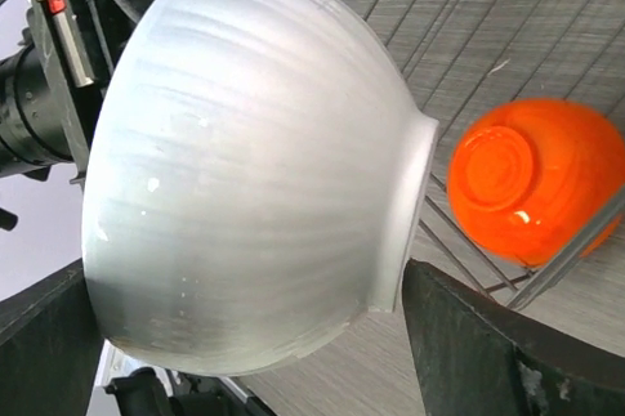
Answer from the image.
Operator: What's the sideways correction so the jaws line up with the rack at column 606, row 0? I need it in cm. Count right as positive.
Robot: 23.0
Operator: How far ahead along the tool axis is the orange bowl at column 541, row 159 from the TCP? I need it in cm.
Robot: 13.8
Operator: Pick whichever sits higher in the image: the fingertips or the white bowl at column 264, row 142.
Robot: the white bowl at column 264, row 142
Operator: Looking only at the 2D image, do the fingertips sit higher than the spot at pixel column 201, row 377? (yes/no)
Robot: yes
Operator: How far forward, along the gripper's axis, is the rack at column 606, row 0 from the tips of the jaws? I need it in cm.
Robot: 25.9
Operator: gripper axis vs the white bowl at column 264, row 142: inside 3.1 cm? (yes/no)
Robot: no
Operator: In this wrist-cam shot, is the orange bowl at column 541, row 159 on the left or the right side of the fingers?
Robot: right
